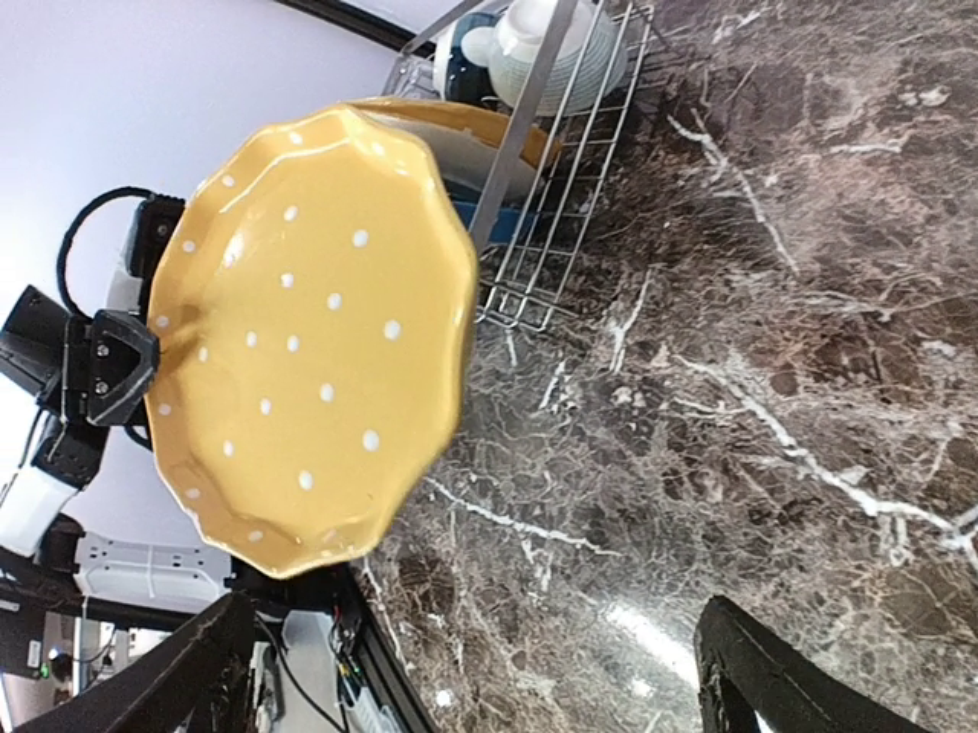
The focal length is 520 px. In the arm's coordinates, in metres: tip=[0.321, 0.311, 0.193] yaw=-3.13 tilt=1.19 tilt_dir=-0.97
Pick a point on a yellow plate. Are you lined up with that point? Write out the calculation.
Yellow plate: at (314, 301)
Where the gripper would land if it went straight down: (808, 581)
Offset right in the picture ≈ -0.093 m
Offset up in the picture ≈ 0.118 m
Picture right, in the arm's axes = (cos(yaw), sin(yaw)) = (cos(-3.13), sin(-3.13)) = (-1.000, -0.012)
Picture up, in the arm's axes = (-sin(yaw), cos(yaw)) = (0.012, -1.000)
Move = offset right × picture right + offset up × picture up = -0.093 × (-1.000, -0.012) + 0.118 × (0.012, -1.000) = (0.094, -0.117) m
New position = tip + move = (0.321, 0.311) + (0.094, -0.117) = (0.415, 0.194) m
Distance to move = √(0.094² + (-0.117)²) = 0.150 m
Lined up (within 0.02 m)? 0.150 ≥ 0.02, so no
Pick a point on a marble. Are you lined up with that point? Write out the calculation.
Marble: at (744, 426)
Where the gripper would land if it went straight down: (808, 581)
Offset right in the picture ≈ -0.023 m
Offset up in the picture ≈ 0.082 m
Picture right, in the arm's axes = (cos(yaw), sin(yaw)) = (cos(-3.13), sin(-3.13)) = (-1.000, -0.012)
Picture up, in the arm's axes = (-sin(yaw), cos(yaw)) = (0.012, -1.000)
Move = offset right × picture right + offset up × picture up = -0.023 × (-1.000, -0.012) + 0.082 × (0.012, -1.000) = (0.024, -0.082) m
New position = tip + move = (0.321, 0.311) + (0.024, -0.082) = (0.345, 0.229) m
Distance to move = √(0.024² + (-0.082)²) = 0.085 m
Lined up (within 0.02 m)? 0.085 ≥ 0.02, so no
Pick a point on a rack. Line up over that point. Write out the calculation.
Rack: at (527, 289)
Where the gripper would land if it went straight down: (808, 581)
Offset right in the picture ≈ -0.177 m
Offset up in the picture ≈ 0.242 m
Picture right, in the arm's axes = (cos(yaw), sin(yaw)) = (cos(-3.13), sin(-3.13)) = (-1.000, -0.012)
Picture up, in the arm's axes = (-sin(yaw), cos(yaw)) = (0.012, -1.000)
Move = offset right × picture right + offset up × picture up = -0.177 × (-1.000, -0.012) + 0.242 × (0.012, -1.000) = (0.180, -0.240) m
New position = tip + move = (0.321, 0.311) + (0.180, -0.240) = (0.501, 0.071) m
Distance to move = √(0.180² + (-0.240)²) = 0.300 m
Lined up to begin with (within 0.02 m)? 0.300 ≥ 0.02, so no
